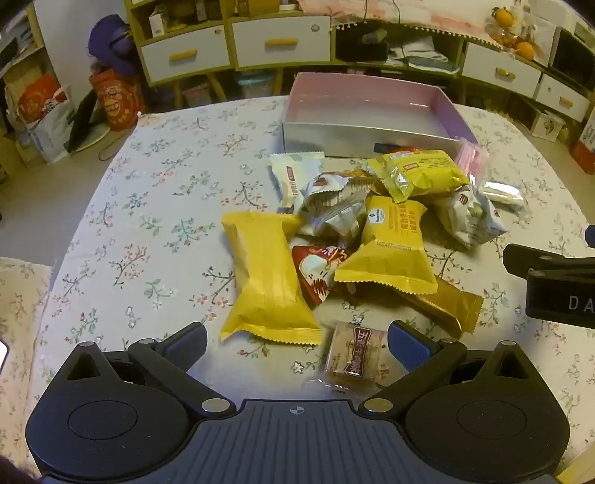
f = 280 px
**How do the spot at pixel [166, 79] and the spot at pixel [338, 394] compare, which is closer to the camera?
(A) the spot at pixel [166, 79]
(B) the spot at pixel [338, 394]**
B

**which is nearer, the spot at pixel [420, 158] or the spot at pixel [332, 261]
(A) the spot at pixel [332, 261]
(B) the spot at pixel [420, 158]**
A

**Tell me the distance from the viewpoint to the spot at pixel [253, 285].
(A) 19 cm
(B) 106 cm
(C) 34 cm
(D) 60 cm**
A

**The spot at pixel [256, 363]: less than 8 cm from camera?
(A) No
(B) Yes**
A

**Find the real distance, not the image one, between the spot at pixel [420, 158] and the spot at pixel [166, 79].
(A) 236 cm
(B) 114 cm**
B

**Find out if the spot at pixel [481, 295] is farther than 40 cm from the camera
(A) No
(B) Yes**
A

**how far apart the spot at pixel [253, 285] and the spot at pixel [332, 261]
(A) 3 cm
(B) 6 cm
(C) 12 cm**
B

